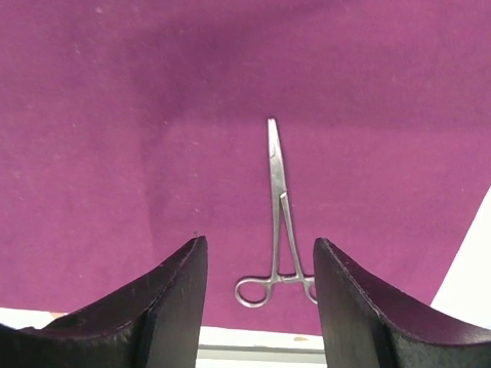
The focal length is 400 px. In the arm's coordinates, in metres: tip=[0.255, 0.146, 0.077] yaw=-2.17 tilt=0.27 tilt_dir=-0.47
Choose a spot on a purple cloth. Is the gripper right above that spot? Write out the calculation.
Purple cloth: pixel (106, 86)
Going straight down, the gripper lands at: (265, 157)
Error right in the picture ≈ -0.073 m
Error up in the picture ≈ 0.037 m
Picture right, in the arm's axes = (cos(yaw), sin(yaw)) = (cos(-2.17), sin(-2.17)) = (-0.564, -0.826)
Picture up, in the arm's axes = (-sin(yaw), cos(yaw)) = (0.826, -0.564)
Move = error right * picture right + error up * picture up = -0.073 * (-0.564, -0.826) + 0.037 * (0.826, -0.564) = (0.072, 0.039) m
Target = tip + move = (0.255, 0.146) + (0.072, 0.039) = (0.327, 0.185) m
Distance to move = sqrt(0.072^2 + 0.039^2) = 0.082 m
Lined up (within 0.02 m)? 0.082 >= 0.02, so no
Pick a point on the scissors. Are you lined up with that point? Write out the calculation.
Scissors: pixel (279, 187)
Going straight down, the gripper lands at: (265, 157)
Error right in the picture ≈ 0.007 m
Error up in the picture ≈ -0.018 m
Picture right, in the arm's axes = (cos(yaw), sin(yaw)) = (cos(-2.17), sin(-2.17)) = (-0.564, -0.826)
Picture up, in the arm's axes = (-sin(yaw), cos(yaw)) = (0.826, -0.564)
Move = error right * picture right + error up * picture up = 0.007 * (-0.564, -0.826) + (-0.018) * (0.826, -0.564) = (-0.019, 0.004) m
Target = tip + move = (0.255, 0.146) + (-0.019, 0.004) = (0.236, 0.150) m
Distance to move = sqrt((-0.019)^2 + 0.004^2) = 0.019 m
Lined up (within 0.02 m)? 0.019 < 0.02, so yes
